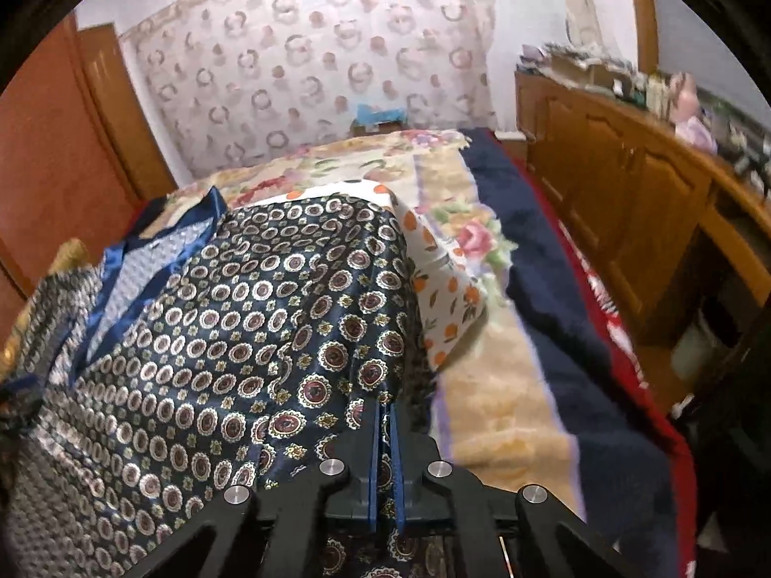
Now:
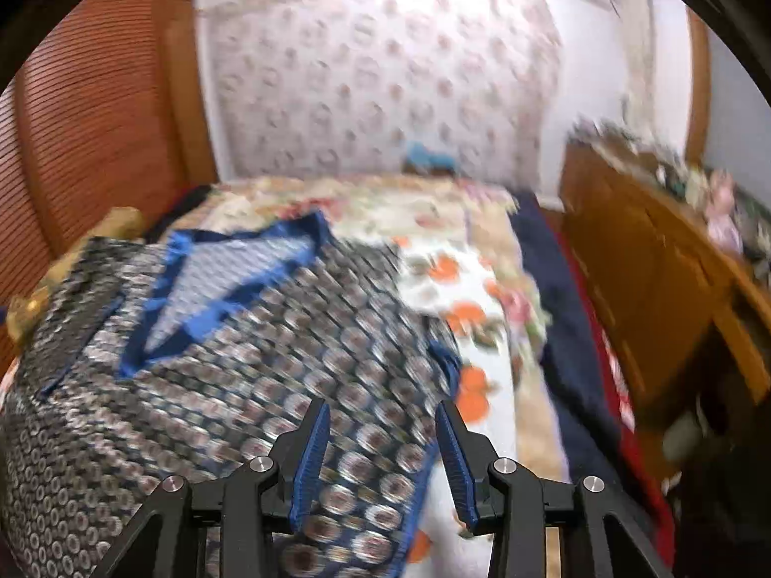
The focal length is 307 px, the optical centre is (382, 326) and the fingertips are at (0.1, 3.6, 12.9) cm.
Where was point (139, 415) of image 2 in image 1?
[79, 418]
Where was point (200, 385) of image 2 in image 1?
[114, 378]
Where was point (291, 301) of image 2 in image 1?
[188, 281]
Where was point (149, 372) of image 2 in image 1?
[83, 378]
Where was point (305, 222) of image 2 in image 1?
[208, 203]
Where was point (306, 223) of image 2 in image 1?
[208, 203]
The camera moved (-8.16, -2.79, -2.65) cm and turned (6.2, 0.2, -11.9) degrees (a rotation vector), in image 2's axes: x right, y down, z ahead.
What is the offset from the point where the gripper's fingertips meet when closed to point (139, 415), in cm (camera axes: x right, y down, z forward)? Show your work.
In image 1: (79, 418)
Lens distortion: too large to triangulate
Estimated depth ≈ 16.6 cm
Right of the camera ≈ -18.0 cm
Down from the camera ≈ 6.5 cm
From the fingertips = (right, down, depth) − fingertips = (-18.0, 6.5, 16.6) − (0.1, 3.6, 12.9) = (-18.1, 2.9, 3.7) cm
If I closed now, would that point be between the fingertips? no
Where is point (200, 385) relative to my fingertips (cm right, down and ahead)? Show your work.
In image 1: (114, 378)
Lens distortion: too large to triangulate
Estimated depth ≈ 18.8 cm
Right of the camera ≈ -13.0 cm
Down from the camera ≈ 4.2 cm
From the fingertips = (right, down, depth) − fingertips = (-13.0, 4.2, 18.8) − (0.1, 3.6, 12.9) = (-13.1, 0.6, 5.9) cm
If I closed now, would that point be between the fingertips? no
